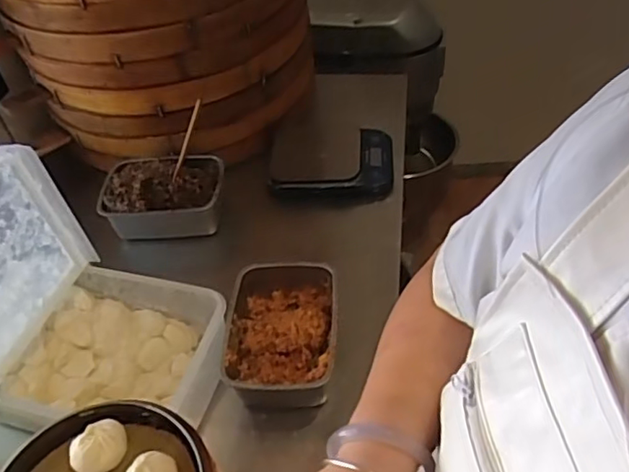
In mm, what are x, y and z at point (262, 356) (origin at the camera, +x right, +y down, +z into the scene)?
(-66, 151, 729)

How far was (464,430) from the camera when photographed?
0.321 metres

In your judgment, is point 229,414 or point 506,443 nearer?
point 506,443

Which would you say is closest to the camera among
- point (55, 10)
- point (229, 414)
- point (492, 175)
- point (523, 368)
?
point (523, 368)

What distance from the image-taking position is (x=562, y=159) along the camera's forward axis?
12.23 inches

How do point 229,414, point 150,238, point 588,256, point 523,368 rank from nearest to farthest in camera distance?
point 588,256
point 523,368
point 229,414
point 150,238

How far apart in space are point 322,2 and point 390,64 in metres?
0.250

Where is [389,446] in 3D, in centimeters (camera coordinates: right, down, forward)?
(4.7, 13.1, 36.2)

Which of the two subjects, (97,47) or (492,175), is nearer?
(97,47)

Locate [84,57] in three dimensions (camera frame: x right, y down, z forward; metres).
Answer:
(-0.344, -0.266, 0.866)

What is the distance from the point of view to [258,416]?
69.3 centimetres

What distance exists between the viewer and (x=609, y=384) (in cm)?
25.2

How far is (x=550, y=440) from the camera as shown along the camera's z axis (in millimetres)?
271

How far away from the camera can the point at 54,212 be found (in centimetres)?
68.7

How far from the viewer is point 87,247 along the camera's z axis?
73.6cm

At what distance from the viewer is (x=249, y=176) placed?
105.2 cm

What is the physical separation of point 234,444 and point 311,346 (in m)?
0.152

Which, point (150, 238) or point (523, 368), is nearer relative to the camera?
point (523, 368)

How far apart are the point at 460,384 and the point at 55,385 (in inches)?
21.10

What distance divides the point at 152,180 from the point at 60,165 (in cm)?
22.5

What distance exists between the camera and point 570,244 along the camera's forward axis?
278mm

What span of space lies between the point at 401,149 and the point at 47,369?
0.648 m

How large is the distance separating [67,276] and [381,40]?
898 millimetres
